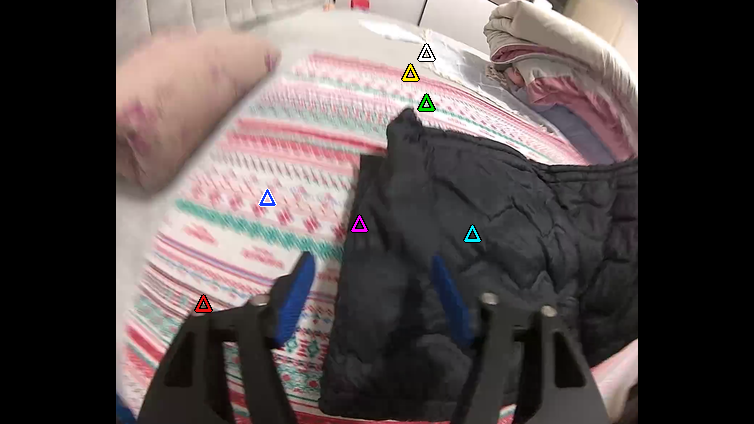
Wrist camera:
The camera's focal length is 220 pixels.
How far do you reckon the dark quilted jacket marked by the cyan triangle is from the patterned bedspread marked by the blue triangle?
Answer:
Approx. 20.8 cm.
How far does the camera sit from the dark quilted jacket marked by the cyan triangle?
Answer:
Approx. 19.7 cm.
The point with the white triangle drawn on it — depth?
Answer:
Approx. 63.4 cm.
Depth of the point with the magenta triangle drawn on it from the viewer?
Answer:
Approx. 18.6 cm.
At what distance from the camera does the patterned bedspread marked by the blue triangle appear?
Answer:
Approx. 21.1 cm.
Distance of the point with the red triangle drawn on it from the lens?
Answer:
Approx. 13.8 cm.
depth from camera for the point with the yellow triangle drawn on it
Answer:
Approx. 47.5 cm.
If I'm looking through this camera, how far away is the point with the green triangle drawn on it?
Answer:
Approx. 39.5 cm.
